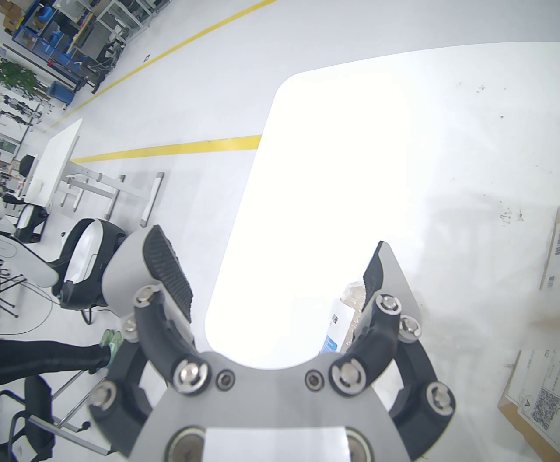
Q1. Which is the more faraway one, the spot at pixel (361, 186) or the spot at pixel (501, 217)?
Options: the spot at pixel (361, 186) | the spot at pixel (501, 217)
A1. the spot at pixel (361, 186)

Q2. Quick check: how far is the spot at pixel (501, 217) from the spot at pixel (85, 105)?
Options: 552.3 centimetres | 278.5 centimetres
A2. 552.3 centimetres

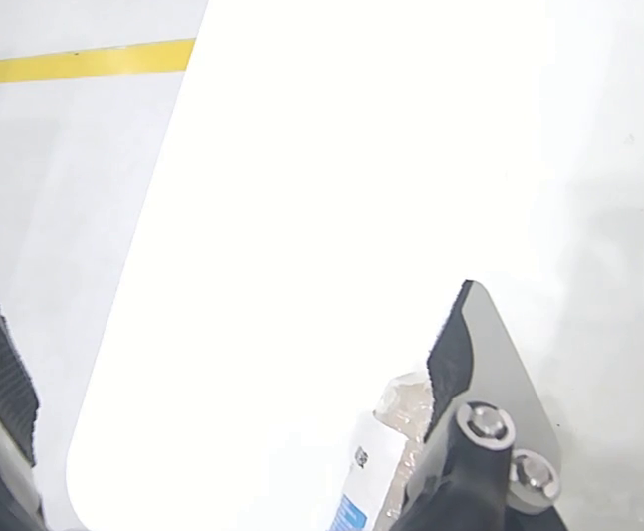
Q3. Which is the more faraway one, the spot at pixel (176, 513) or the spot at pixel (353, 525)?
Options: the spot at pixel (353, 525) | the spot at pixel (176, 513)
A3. the spot at pixel (176, 513)

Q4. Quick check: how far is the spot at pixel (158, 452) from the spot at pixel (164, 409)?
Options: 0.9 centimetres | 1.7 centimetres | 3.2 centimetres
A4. 3.2 centimetres

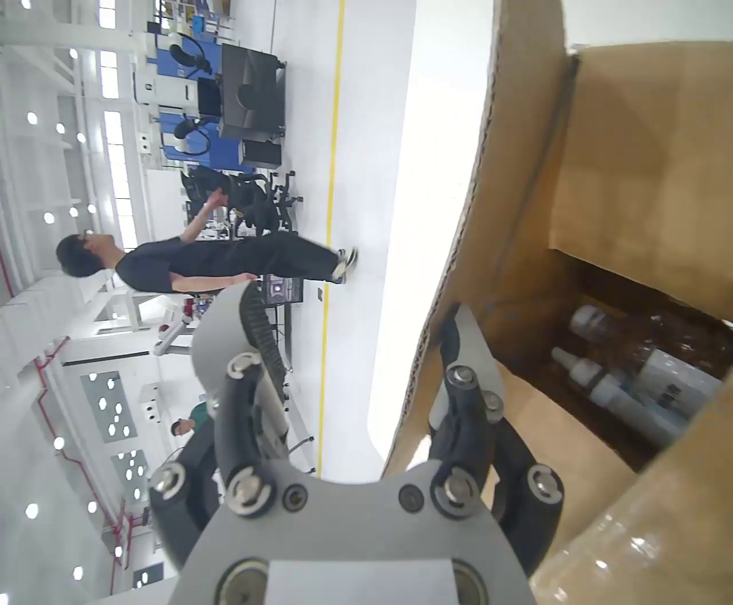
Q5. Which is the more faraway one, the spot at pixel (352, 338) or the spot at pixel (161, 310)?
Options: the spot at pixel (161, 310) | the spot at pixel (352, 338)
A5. the spot at pixel (161, 310)

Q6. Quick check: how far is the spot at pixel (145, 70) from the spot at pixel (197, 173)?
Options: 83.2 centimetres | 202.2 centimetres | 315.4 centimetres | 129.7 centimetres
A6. 129.7 centimetres

